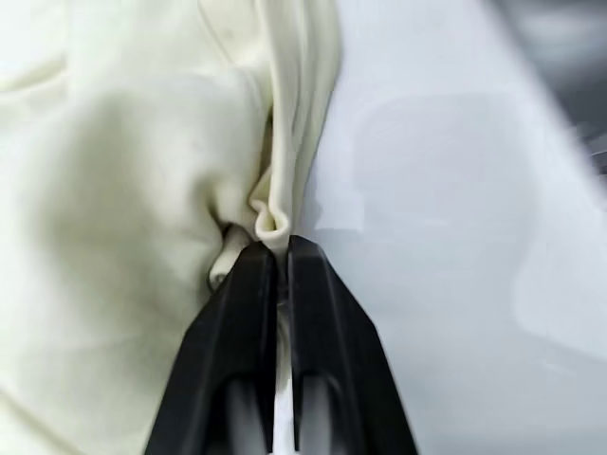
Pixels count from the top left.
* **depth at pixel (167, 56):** 10.7 centimeters
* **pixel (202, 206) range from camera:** 7.8 centimeters
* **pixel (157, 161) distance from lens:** 7.6 centimeters
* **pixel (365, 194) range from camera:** 10.9 centimeters
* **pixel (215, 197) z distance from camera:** 7.9 centimeters
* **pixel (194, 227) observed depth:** 7.8 centimeters
